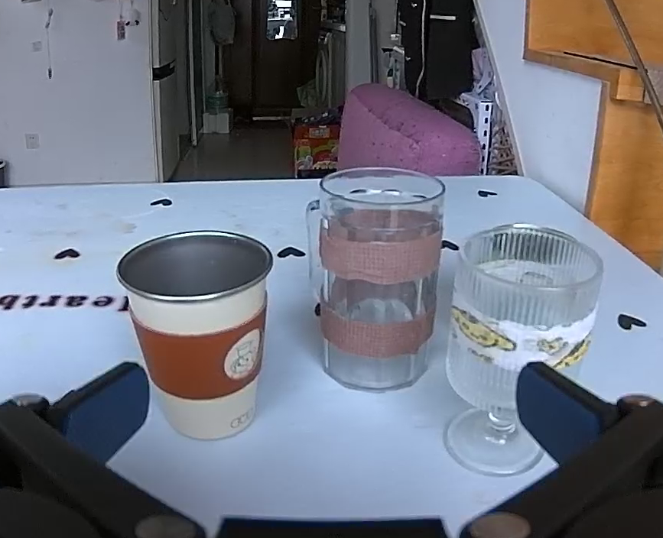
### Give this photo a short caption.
Three drinking vessels before a robot gripper

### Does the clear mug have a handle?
Yes, the clear mug has a handle on its left side.

### Is the cup located at (199, 331) more remote from the camera than point (134, 497)? Answer in JSON.
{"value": true}

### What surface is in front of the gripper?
It is a white tabletop decorated with small black hearts.

